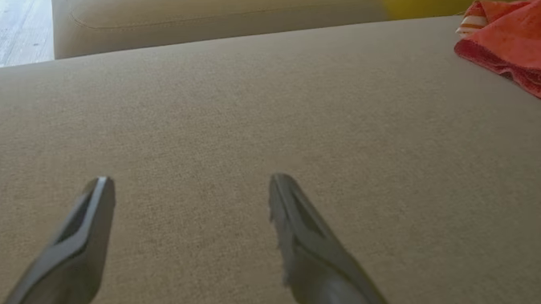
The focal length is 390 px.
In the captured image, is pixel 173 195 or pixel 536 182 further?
pixel 536 182

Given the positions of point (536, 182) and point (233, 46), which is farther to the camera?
point (233, 46)

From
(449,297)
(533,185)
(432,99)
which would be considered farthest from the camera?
(432,99)

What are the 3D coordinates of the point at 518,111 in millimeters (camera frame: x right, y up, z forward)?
(171, 28, 311)

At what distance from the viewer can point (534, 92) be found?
1.098 ft

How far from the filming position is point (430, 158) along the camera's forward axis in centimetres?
25.7

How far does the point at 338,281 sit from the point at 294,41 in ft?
1.161

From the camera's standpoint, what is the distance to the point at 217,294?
0.551 ft

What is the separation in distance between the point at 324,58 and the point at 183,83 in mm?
131

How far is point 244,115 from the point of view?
0.905 ft

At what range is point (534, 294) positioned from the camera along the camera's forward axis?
0.194m

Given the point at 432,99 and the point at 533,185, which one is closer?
the point at 533,185

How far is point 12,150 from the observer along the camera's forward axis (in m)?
0.223

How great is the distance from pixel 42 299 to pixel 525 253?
0.220m

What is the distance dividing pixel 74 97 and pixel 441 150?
25.7 cm

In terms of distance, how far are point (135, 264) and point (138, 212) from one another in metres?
0.031

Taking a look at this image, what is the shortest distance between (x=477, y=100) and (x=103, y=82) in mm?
286

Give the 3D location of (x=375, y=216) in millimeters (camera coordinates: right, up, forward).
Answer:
(52, -33, 214)

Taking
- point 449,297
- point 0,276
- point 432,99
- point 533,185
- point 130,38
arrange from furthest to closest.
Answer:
point 130,38
point 432,99
point 533,185
point 449,297
point 0,276

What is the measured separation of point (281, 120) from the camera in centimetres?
27.3

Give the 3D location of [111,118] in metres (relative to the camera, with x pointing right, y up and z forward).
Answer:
(-0.110, 0.024, 0.260)

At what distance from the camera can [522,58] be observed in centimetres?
34.9

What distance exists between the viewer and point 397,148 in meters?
0.260
